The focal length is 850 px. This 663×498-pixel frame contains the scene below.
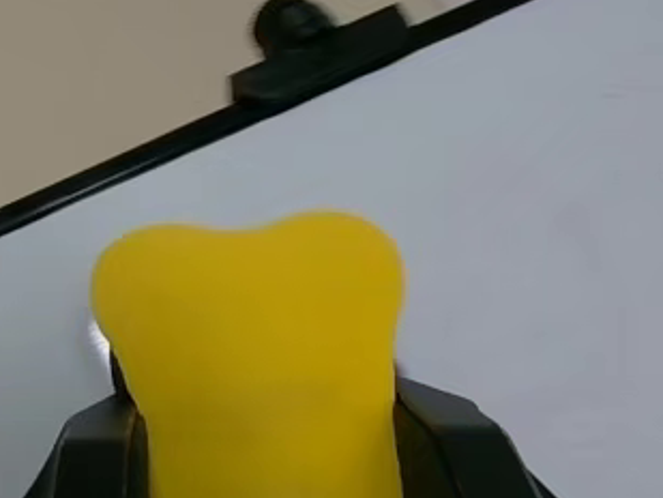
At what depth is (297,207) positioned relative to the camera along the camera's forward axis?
12.9 cm

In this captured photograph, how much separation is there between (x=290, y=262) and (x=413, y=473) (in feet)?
0.090

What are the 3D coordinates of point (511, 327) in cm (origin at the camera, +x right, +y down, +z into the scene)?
(2.4, 1.1, 12.2)

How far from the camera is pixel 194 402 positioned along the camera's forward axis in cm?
8.8

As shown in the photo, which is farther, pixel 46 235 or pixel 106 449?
pixel 46 235

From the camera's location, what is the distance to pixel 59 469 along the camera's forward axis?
0.075 meters

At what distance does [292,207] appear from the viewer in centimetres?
12.9

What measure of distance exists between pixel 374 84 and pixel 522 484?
81 millimetres

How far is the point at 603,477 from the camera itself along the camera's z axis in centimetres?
11.2

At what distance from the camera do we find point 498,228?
0.426 feet

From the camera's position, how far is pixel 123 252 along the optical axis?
9.7 centimetres

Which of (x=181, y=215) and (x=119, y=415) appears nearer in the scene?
(x=119, y=415)

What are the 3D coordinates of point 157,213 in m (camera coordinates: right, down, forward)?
(-0.026, -0.005, 0.126)

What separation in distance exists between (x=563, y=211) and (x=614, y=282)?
1.3 centimetres

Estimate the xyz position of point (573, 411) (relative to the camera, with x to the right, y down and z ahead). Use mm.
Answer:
(31, 21, 116)

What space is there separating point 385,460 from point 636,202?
0.066 m

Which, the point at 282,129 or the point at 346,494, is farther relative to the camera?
the point at 282,129

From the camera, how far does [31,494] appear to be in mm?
76

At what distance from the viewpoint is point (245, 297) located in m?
0.095

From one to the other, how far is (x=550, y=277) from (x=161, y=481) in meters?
0.066
